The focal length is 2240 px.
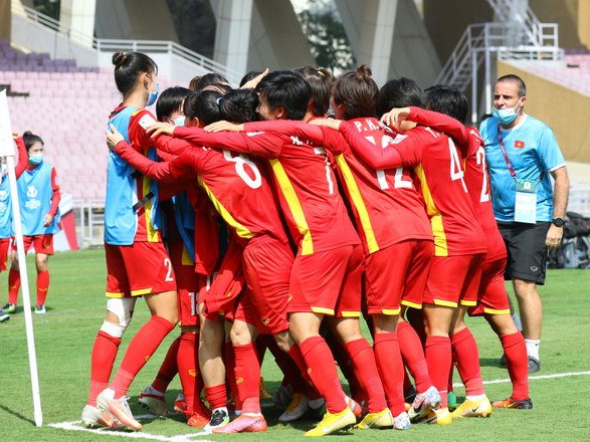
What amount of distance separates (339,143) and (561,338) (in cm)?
878

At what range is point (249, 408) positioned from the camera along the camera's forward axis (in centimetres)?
1402

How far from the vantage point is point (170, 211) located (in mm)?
15068

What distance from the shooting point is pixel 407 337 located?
14.4m

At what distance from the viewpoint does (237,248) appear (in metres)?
14.2

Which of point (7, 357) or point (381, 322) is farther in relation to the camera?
point (7, 357)

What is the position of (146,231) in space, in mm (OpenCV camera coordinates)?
(-958, 68, 14427)

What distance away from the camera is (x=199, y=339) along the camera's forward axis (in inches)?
582

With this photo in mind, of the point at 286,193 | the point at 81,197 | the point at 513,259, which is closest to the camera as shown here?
the point at 286,193

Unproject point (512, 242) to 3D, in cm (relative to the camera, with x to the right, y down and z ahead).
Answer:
(177, 18, 1829)

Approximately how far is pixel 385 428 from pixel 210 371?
4.03ft

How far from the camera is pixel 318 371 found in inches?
528

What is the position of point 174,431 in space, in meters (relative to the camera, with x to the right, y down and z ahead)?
(-0.76, 1.33, 14.18)

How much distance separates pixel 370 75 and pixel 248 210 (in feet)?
4.96

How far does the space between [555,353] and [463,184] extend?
5782 millimetres

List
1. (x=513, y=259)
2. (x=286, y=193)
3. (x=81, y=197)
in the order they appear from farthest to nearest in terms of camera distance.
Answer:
(x=81, y=197)
(x=513, y=259)
(x=286, y=193)

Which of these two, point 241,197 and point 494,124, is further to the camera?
point 494,124

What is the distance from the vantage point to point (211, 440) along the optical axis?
13358 millimetres

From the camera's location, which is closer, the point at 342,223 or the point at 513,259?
the point at 342,223

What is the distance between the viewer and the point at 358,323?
14087 millimetres

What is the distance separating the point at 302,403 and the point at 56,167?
53.9 m

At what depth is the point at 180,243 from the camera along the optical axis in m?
15.0

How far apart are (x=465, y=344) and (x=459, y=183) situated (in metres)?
1.12
